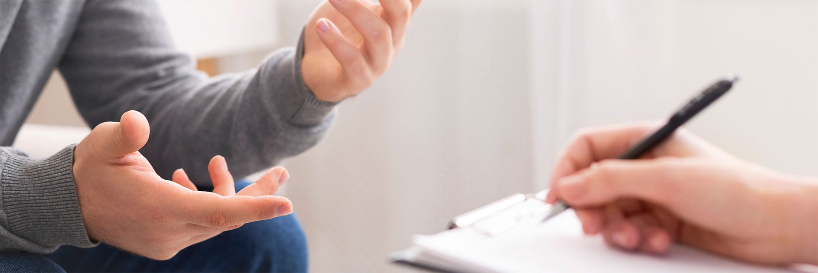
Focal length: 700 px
Question: Along its longest axis, how long is the black pen near <665, 129> (cm)? Tell me briefly.
Answer: 14.1 centimetres or so.

Question: Between the clipboard clip near <505, 214> and the black pen near <665, 129>, what's the distance (cm)? Tell me briefly.
Answer: Roughly 11.0 centimetres.

